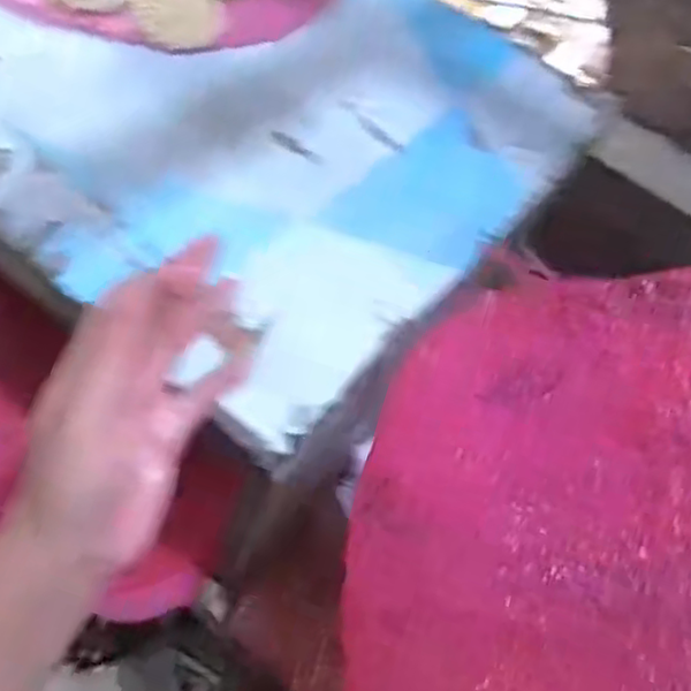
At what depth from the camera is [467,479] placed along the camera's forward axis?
1.394 feet

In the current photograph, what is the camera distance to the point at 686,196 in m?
1.205

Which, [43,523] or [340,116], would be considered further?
[340,116]

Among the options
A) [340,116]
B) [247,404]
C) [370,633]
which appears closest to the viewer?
[370,633]

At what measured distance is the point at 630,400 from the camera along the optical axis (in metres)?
0.399

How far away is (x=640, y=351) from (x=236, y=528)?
0.356m

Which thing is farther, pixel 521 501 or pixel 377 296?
pixel 377 296

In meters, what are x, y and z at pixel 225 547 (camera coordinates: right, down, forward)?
(-0.099, 0.166, 0.612)

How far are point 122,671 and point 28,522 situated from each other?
112.2 centimetres

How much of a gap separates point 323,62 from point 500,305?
34.4 centimetres

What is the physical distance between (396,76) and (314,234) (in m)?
0.197

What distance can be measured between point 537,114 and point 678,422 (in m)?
0.380

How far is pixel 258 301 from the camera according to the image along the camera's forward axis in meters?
0.571

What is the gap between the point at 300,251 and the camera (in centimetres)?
57.8

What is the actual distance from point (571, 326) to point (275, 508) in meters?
0.331

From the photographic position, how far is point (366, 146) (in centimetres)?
62.9

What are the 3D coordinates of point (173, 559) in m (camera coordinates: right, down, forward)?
(-0.134, 0.166, 0.576)

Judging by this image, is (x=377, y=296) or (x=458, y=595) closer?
(x=458, y=595)

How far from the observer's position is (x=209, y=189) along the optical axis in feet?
1.833

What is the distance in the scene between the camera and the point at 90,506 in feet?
0.913

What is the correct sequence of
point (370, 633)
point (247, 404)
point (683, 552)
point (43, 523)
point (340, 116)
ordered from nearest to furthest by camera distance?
point (43, 523) → point (683, 552) → point (370, 633) → point (247, 404) → point (340, 116)

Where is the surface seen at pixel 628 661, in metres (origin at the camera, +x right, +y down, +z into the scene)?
(0.134, 0.150, 0.372)

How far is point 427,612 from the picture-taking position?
413 mm
